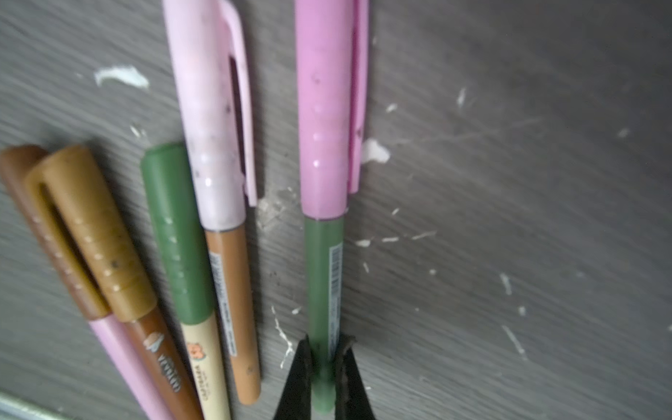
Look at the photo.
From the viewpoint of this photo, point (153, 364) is 4 in away.
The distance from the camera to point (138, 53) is 3 in.
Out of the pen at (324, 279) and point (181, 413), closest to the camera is the pen at (324, 279).
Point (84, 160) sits 3 in from the camera.
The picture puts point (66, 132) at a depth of 3 in.
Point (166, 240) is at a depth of 3 in.
